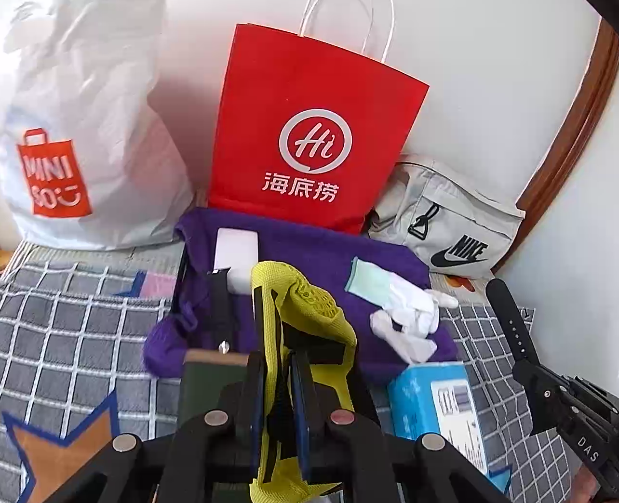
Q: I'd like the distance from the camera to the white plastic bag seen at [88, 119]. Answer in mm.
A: 178 mm
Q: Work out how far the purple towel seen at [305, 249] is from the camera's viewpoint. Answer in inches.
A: 16.3 in
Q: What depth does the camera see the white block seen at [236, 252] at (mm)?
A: 336 mm
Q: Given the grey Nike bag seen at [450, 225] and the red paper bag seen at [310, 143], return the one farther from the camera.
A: the grey Nike bag
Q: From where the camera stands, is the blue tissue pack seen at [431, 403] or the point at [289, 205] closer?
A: the blue tissue pack seen at [431, 403]
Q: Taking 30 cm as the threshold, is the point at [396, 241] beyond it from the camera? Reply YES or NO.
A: YES
